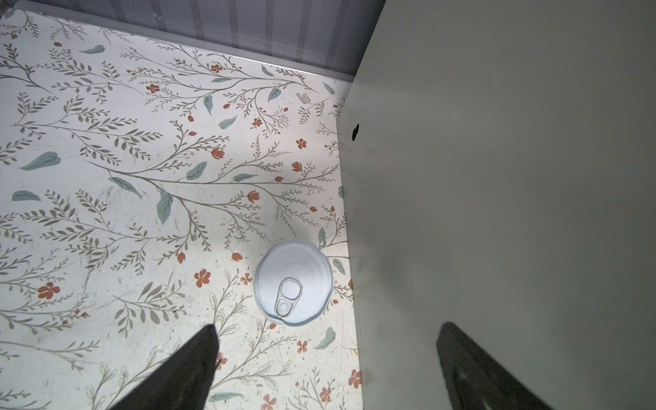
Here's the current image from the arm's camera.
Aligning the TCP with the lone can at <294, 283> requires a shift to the left.
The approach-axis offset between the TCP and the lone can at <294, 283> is 10.3 centimeters.
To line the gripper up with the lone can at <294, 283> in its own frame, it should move 3.0 centimeters left and 7.1 centimeters down.
